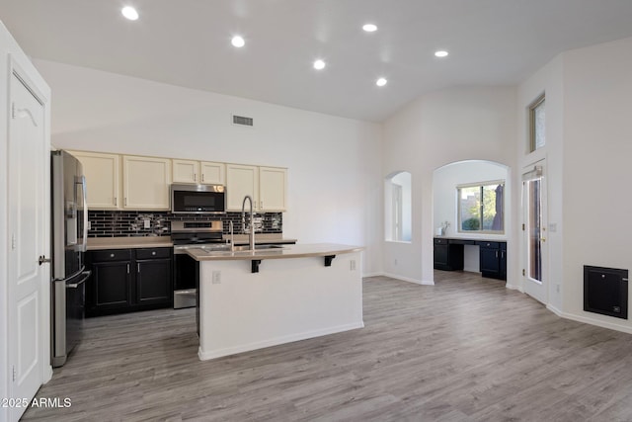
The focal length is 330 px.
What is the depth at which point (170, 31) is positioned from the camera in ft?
12.5

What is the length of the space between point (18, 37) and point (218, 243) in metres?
3.45

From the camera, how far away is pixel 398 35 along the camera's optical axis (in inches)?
157

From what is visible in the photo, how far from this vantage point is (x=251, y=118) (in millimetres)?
5824

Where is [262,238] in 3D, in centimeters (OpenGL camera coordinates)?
(-93, -48, -574)

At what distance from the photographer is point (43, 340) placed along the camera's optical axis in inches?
98.3

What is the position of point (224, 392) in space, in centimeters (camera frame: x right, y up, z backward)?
(-66, -131, -239)

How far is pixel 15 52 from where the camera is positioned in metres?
2.01

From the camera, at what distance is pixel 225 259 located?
2982 millimetres

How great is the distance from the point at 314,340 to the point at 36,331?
228 cm

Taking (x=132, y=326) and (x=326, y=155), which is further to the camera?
(x=326, y=155)

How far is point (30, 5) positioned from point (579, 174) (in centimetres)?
640

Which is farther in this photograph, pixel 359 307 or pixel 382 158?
pixel 382 158

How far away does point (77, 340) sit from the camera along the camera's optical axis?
126 inches

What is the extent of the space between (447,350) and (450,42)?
142 inches

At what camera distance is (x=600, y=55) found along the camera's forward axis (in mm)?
4000

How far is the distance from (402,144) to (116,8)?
16.8 ft

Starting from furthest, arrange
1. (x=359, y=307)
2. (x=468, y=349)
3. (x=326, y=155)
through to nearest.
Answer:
(x=326, y=155), (x=359, y=307), (x=468, y=349)

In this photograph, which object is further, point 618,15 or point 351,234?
point 351,234

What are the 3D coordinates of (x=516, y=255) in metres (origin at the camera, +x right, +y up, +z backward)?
(3.47, -0.77, -5.73)

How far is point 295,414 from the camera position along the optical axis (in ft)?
7.00

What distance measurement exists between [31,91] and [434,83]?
17.4ft

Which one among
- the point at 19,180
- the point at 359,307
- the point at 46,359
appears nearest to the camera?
the point at 19,180
